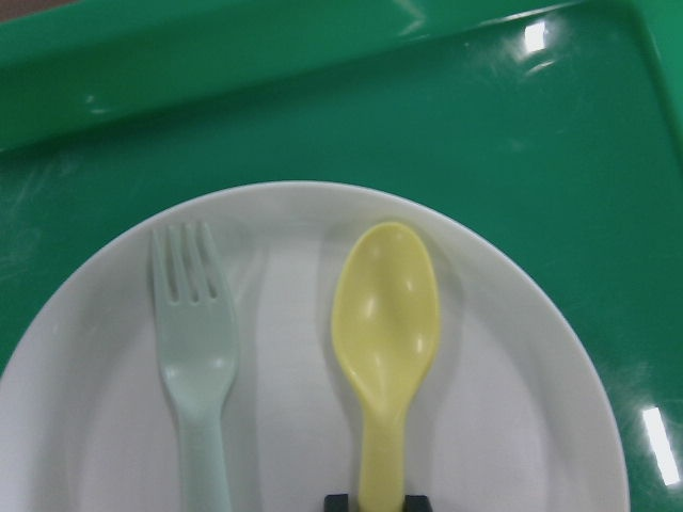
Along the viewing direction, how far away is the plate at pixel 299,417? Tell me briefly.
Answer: Close to 15.5 cm.
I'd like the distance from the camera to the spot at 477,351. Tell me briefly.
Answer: About 15.6 cm.
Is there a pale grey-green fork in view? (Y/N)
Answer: Y.
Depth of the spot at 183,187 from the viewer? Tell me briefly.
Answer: Maybe 17.1 cm.
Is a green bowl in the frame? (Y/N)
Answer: N.
